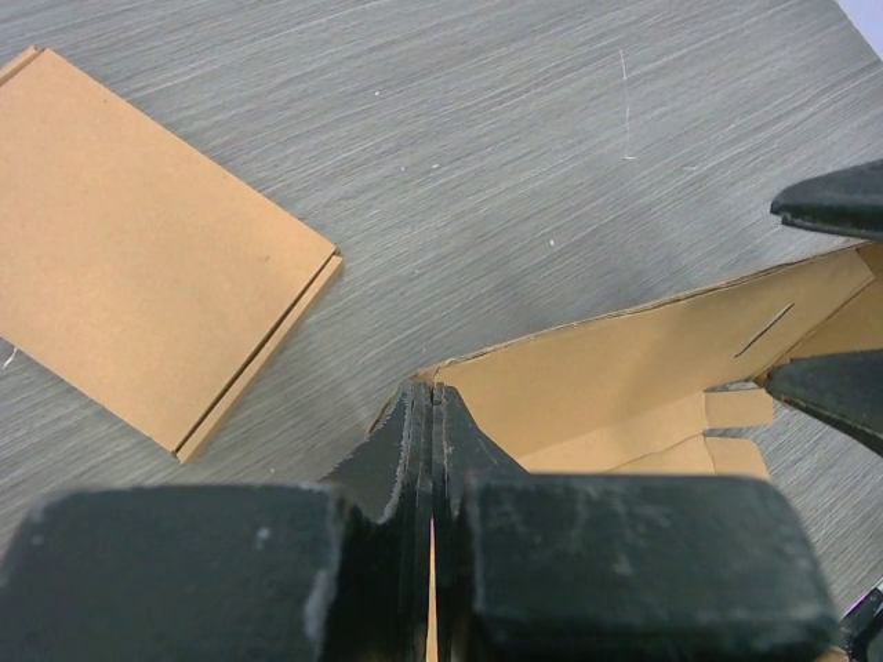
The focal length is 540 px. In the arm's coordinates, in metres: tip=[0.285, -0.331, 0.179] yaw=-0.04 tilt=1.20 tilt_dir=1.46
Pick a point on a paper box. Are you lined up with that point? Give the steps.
Paper box: at (157, 279)
Going straight down, the gripper lands at: (380, 457)
Gap right in the picture ~ -0.117 m
Gap up in the picture ~ 0.081 m
Picture right, in the arm's axes = (cos(yaw), sin(yaw)) = (cos(-0.04), sin(-0.04)) = (0.999, -0.040)
Picture up, in the arm's axes = (-sin(yaw), cos(yaw)) = (0.040, 0.999)
Move = gap right * picture right + gap up * picture up = -0.117 * (0.999, -0.040) + 0.081 * (0.040, 0.999) = (-0.114, 0.086) m
Goal = tip + move = (0.285, -0.331) + (-0.114, 0.086) = (0.171, -0.245) m
Length of the move = sqrt((-0.114)**2 + 0.086**2) = 0.143 m
Lined up (within 0.02 m)? 0.143 >= 0.02, so no
